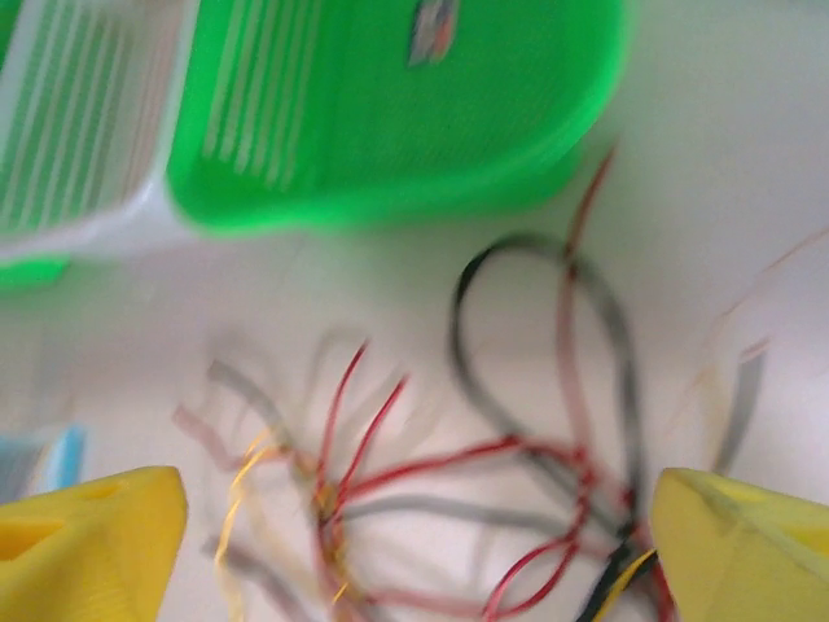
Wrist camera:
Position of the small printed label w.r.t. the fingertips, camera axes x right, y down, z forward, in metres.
(0.014, -0.226, 0.260)

